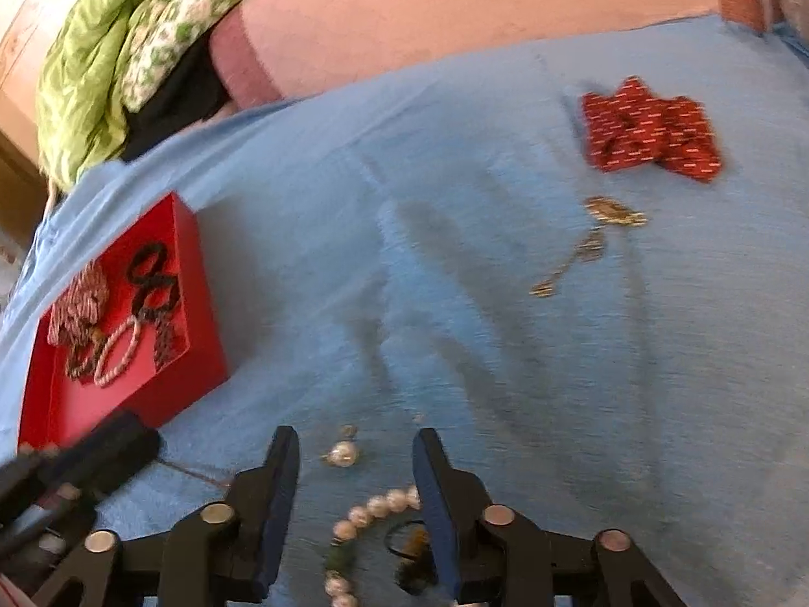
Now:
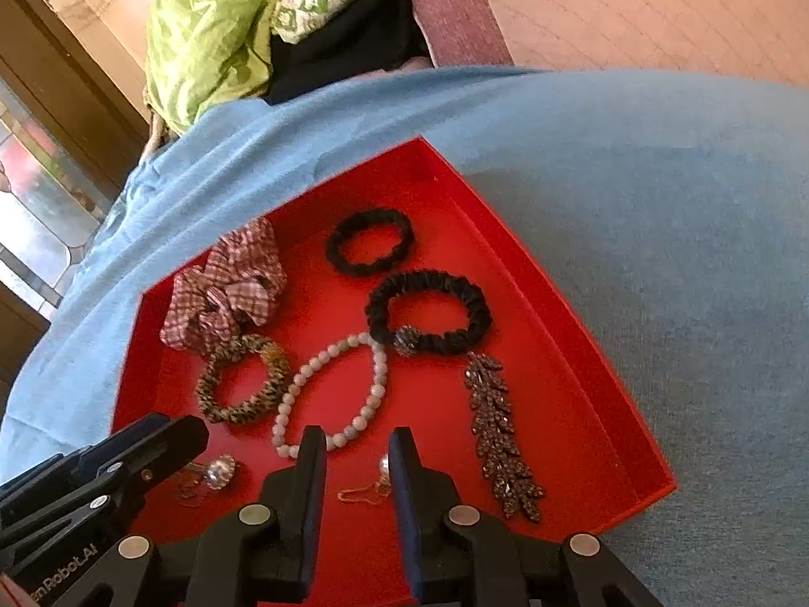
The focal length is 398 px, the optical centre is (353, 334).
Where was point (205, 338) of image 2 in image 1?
[69, 337]
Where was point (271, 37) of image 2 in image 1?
[123, 106]
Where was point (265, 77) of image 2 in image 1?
[122, 139]
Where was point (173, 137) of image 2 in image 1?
[64, 196]
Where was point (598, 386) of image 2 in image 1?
[195, 314]
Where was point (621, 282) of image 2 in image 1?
[251, 255]
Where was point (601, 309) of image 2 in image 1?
[235, 274]
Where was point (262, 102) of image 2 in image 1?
[120, 161]
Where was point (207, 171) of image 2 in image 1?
[82, 225]
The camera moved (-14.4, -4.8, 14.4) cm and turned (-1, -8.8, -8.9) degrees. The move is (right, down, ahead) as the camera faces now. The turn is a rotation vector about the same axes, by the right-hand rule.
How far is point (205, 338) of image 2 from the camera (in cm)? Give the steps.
In image 1: (69, 337)
Lens distortion: too large to triangulate
Depth ≈ 23.7 cm
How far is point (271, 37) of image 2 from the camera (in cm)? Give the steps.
In image 1: (123, 106)
Lens distortion: too large to triangulate
Depth ≈ 46.1 cm
